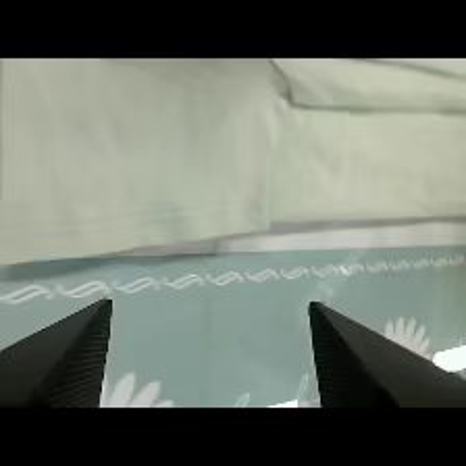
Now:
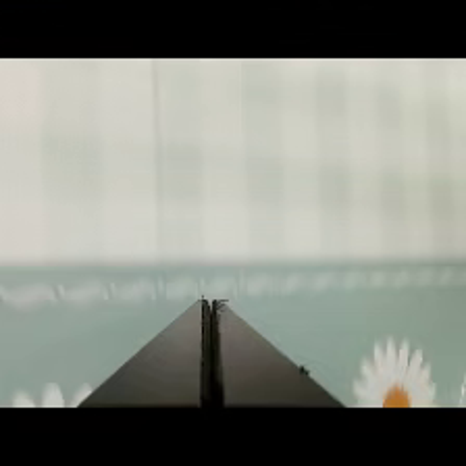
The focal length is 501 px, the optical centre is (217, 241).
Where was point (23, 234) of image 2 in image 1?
[84, 246]
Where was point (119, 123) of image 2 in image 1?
[185, 129]
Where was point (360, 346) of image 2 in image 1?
hidden
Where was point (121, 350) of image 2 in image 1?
[165, 355]
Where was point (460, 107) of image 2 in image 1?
out of view
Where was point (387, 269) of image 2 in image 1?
[403, 270]
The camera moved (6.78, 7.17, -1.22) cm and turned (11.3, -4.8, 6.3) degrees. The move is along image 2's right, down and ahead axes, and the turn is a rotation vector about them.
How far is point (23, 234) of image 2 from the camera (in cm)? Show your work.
Match in image 1: (84, 246)
Lens distortion: small
Corrected for the turn = (84, 246) rotated by (-11.3, 4.8, -6.3) degrees = (132, 358)
Disparity in y = 358 - 234 = 124 px
Pixels from centre = 358 - 241 = 117 px
Depth = (focal length * move down - pixels from centre * move ahead) / disparity = (501 * 7.17 - 117 * (-1.22)) / 124 = (3592.17 - (-142.74)) / 124 = 3734.91 / 124 = 30.1 cm
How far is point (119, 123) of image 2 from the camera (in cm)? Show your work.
Match in image 1: (185, 129)
Lens distortion: small
Corrected for the turn = (185, 129) rotated by (-11.3, 4.8, -6.3) degrees = (221, 231)
Disparity in y = 231 - 123 = 108 px
Pixels from centre = 231 - 241 = -10 px
Depth = (focal length * move down - pixels from centre * move ahead) / disparity = (501 * 7.17 - (-10) * (-1.22)) / 108 = (3592.17 - 12.2) / 108 = 3579.97 / 108 = 33.1 cm
